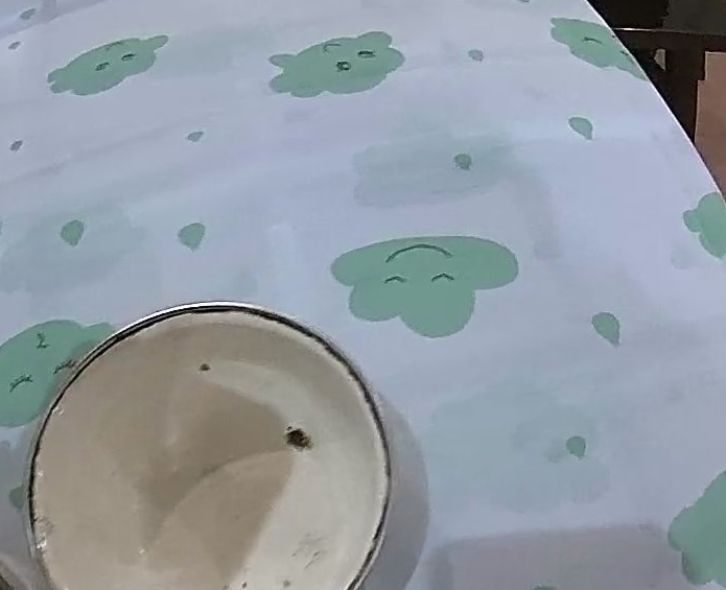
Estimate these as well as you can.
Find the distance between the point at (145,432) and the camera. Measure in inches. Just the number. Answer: 8.3
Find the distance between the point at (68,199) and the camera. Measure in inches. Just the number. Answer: 10.8
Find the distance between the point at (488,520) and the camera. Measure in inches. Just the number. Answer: 8.0
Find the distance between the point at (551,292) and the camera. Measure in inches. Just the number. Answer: 9.6
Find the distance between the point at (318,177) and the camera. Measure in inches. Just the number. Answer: 10.8
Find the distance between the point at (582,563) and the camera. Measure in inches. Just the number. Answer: 7.7
